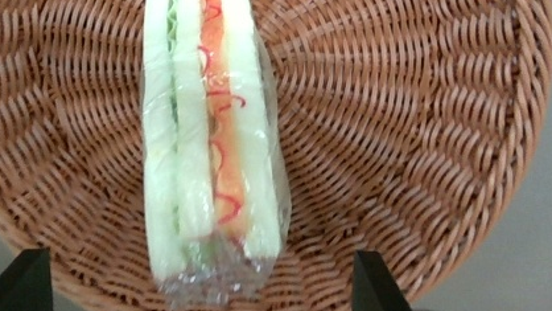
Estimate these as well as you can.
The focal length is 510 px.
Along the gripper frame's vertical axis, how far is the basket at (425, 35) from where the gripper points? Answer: Up: 2.6 inches.
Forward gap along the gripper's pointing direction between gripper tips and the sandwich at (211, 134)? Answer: Roughly 1.5 inches.
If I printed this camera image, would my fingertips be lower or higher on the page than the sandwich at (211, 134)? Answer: Lower.
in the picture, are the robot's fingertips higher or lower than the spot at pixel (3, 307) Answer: Higher.
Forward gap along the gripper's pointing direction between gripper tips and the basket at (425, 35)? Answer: Roughly 4.6 inches.
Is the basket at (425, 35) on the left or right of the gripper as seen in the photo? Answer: Right.
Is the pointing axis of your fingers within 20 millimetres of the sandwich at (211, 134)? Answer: No.
